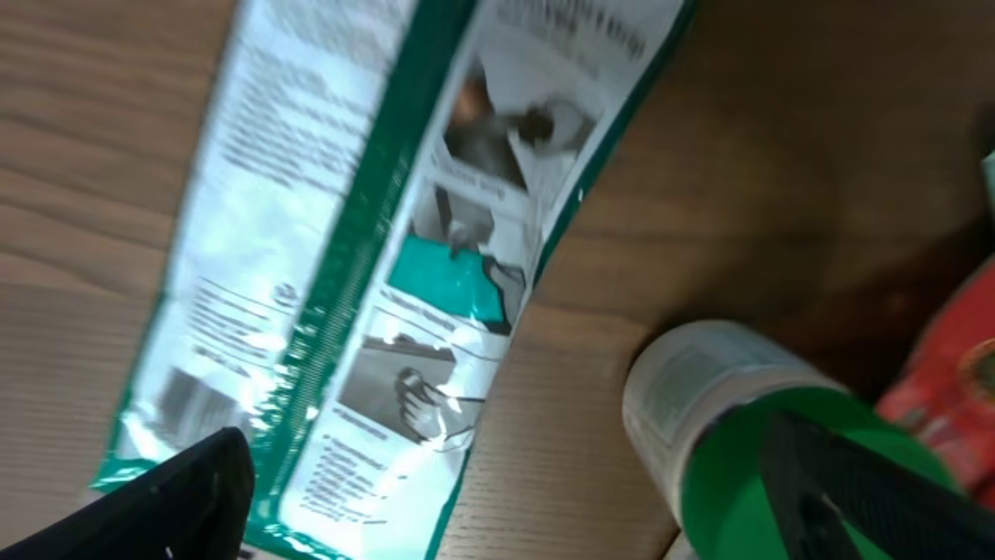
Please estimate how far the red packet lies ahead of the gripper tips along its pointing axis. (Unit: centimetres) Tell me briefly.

8.1 centimeters or so.

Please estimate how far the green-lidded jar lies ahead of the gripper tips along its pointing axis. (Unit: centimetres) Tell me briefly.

5.9 centimeters or so.

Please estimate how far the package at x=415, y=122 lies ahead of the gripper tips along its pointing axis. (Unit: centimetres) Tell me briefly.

9.7 centimeters or so.

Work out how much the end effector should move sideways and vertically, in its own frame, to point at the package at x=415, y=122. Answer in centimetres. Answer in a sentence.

It's 2.5 centimeters to the left and 4.9 centimeters up in the gripper's frame.

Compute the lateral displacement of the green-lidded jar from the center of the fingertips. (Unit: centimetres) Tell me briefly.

Just about 7.0 centimeters to the right.

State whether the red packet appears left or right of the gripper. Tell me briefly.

Right.

